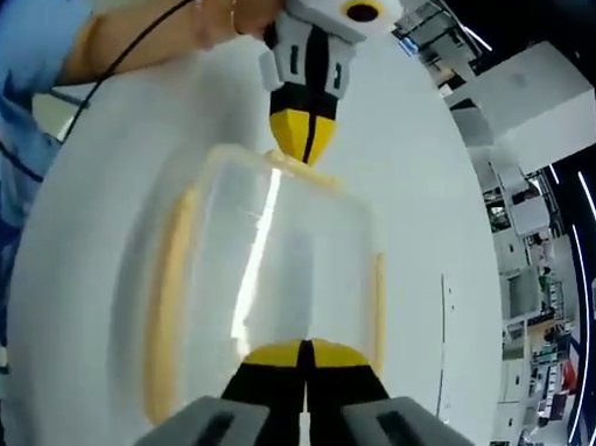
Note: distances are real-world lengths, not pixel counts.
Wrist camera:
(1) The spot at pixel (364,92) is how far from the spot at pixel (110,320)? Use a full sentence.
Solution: Between the spot at pixel (110,320) and the spot at pixel (364,92), the distance is 55.2 cm.
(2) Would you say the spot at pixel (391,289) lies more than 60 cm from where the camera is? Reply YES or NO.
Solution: NO
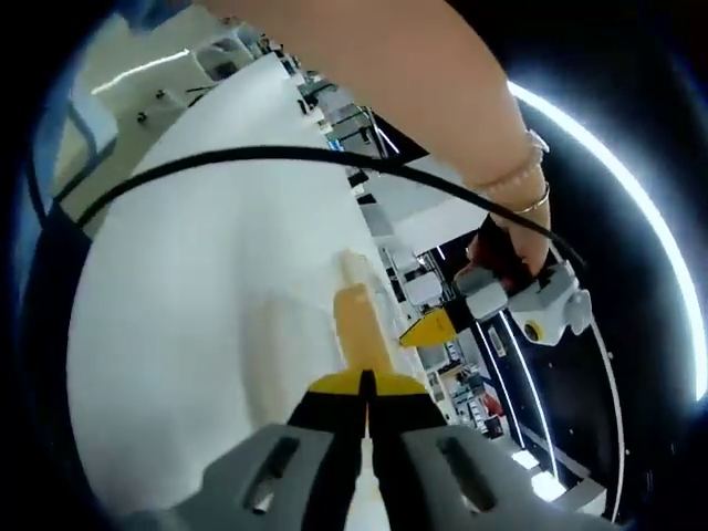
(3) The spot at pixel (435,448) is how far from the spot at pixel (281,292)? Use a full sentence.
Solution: Between the spot at pixel (281,292) and the spot at pixel (435,448), the distance is 21.7 cm.
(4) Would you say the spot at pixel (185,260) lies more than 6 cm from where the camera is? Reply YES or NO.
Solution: YES
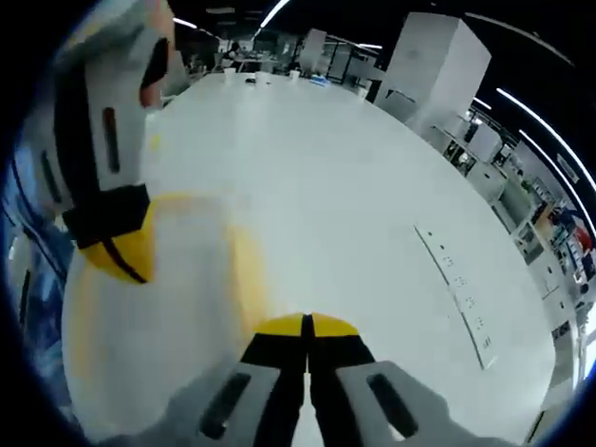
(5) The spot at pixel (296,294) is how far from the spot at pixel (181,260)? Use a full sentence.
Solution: Between the spot at pixel (181,260) and the spot at pixel (296,294), the distance is 13.3 cm.
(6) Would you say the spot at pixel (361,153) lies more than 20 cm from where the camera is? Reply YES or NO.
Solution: YES
